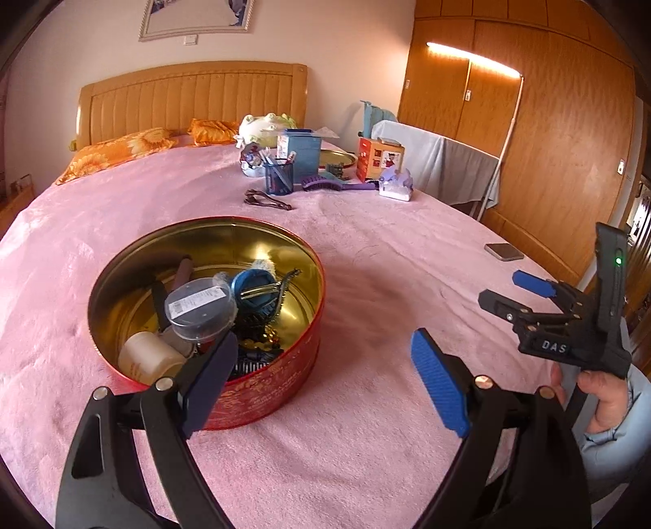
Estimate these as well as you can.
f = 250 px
the spot at [422, 313] vs the spot at [503, 151] nearer: the spot at [422, 313]
the spot at [247, 88] z distance from camera: 1.40m
Euclidean the spot at [503, 151]–the spot at [320, 68]: 1.57m
